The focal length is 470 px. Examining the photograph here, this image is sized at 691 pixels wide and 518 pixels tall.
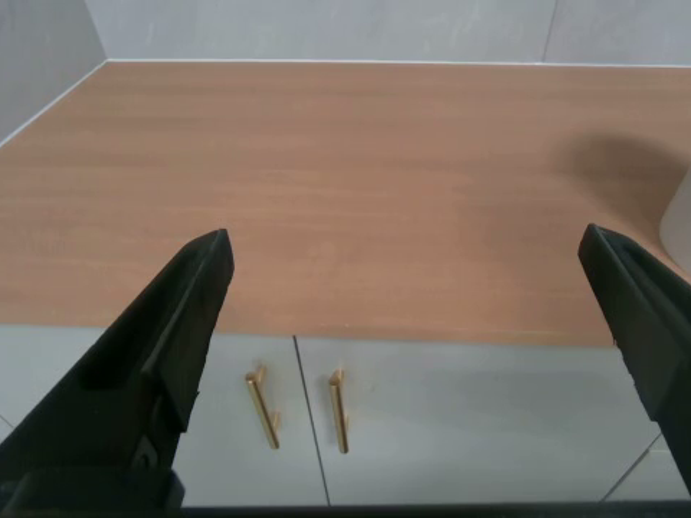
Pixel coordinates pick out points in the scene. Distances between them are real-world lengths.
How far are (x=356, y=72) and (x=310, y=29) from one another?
0.11 m

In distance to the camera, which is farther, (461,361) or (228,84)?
(228,84)

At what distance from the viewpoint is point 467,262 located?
465mm

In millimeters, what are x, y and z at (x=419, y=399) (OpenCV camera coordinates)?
(81, 154, 510)

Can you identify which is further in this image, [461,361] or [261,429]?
[261,429]

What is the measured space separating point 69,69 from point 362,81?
49.0 cm

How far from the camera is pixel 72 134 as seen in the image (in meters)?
0.69

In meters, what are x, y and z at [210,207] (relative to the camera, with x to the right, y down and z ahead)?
(-0.153, -0.058, 0.545)

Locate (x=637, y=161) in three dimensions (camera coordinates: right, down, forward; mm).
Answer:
(391, -131, 604)

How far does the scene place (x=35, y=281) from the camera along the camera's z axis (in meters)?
0.47

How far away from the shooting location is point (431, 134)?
0.67 m

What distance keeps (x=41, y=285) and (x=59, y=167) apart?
0.740ft

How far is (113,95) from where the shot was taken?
0.79m

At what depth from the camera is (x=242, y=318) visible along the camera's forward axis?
42.1 centimetres

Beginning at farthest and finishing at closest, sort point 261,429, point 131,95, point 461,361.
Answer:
point 131,95 > point 261,429 > point 461,361

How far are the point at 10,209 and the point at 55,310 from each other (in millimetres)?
197

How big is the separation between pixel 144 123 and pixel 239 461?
513 mm

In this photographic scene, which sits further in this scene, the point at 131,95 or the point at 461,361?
the point at 131,95

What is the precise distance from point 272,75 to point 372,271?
534mm

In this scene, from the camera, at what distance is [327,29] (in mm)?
835

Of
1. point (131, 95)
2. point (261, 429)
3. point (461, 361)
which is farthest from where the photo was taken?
point (131, 95)

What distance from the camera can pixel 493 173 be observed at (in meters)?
0.59

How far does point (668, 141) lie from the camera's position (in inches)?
25.20
